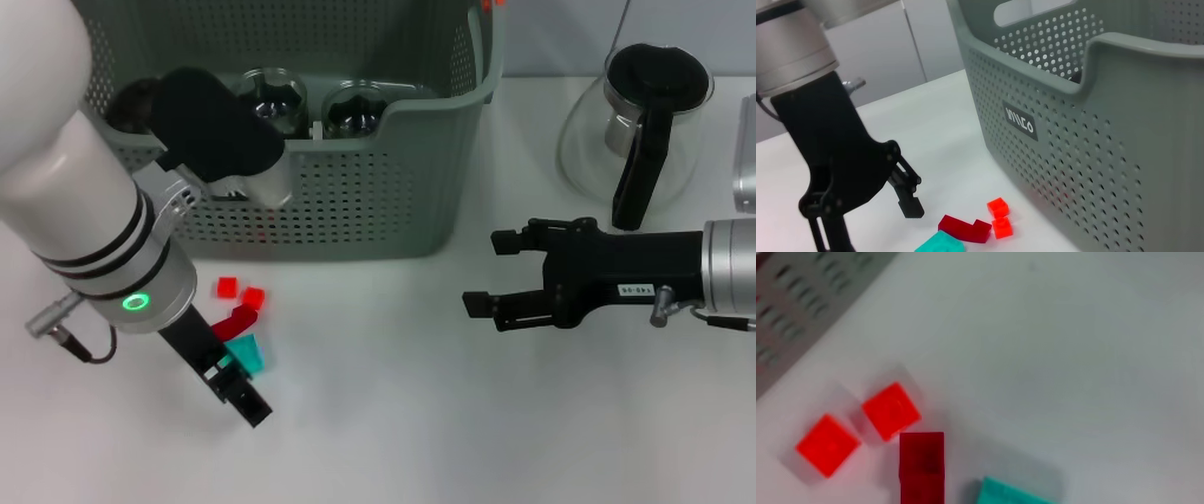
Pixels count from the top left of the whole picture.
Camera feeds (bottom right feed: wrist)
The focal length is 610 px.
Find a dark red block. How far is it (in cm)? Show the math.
Location: (921, 496)
Opposite edges: (900, 495), (944, 495)
Span in the image = 944 - 900 = 44 px
Real span ~ 1.5 cm
Distance from the camera = focal length * real span / span in the image = 610 * 1.5 / 44 = 20.8 cm
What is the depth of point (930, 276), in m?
0.229
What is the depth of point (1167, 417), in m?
0.224
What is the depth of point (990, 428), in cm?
22.1
